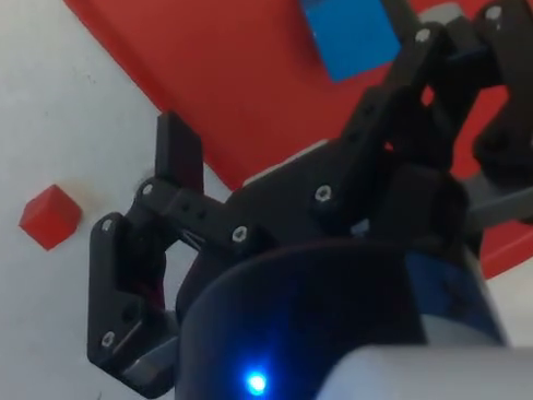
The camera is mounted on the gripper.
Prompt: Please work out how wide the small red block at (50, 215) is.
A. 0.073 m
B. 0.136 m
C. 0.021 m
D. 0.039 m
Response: D. 0.039 m

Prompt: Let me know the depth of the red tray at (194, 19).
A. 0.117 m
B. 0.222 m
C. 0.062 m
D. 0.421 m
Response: D. 0.421 m

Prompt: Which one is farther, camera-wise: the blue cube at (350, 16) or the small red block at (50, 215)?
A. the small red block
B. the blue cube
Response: A. the small red block

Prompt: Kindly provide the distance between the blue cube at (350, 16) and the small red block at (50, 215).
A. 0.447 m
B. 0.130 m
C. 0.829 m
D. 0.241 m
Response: D. 0.241 m

